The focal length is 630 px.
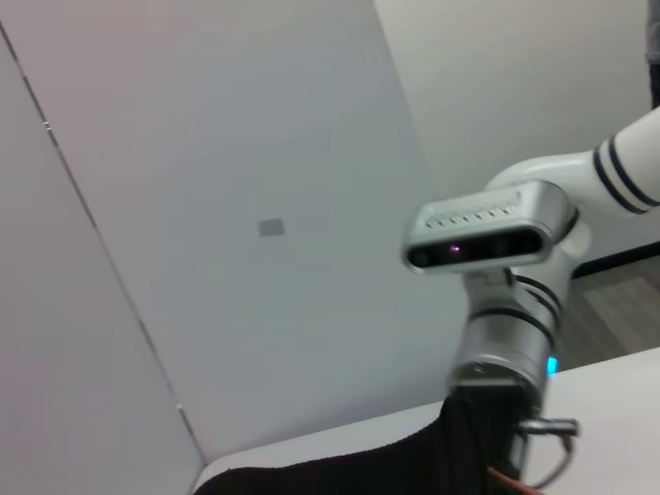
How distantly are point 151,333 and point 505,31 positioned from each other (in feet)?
5.22

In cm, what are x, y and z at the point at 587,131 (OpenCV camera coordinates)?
(84.7, -38.2, 203.5)

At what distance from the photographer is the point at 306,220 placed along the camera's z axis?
2.475 feet

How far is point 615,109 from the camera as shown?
2011 millimetres

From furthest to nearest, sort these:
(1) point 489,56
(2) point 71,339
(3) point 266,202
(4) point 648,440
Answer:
(1) point 489,56 > (3) point 266,202 > (2) point 71,339 > (4) point 648,440

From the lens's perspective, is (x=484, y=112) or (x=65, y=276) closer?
(x=65, y=276)

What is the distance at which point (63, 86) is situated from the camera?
2.340 ft

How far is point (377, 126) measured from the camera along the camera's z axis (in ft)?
2.38

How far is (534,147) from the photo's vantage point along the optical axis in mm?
2055

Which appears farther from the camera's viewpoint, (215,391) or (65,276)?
(215,391)

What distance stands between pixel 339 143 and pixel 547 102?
1493 millimetres

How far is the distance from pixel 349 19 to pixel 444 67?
136.6 centimetres

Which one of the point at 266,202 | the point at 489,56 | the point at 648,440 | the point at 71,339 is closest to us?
the point at 648,440

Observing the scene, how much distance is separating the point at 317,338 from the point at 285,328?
0.04m

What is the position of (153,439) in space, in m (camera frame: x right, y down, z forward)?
(-0.201, 0.225, 0.749)

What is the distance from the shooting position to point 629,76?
1.98 m

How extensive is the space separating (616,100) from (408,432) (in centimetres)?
166.7

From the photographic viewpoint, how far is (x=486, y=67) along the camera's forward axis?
1.98m

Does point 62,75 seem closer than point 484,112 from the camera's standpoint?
Yes

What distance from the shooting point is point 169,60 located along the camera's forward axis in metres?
0.71

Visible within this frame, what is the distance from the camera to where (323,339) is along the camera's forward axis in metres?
0.80

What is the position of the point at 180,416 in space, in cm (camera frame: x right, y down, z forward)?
(-18.5, 21.7, 82.4)

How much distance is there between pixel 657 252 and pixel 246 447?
206.6 centimetres
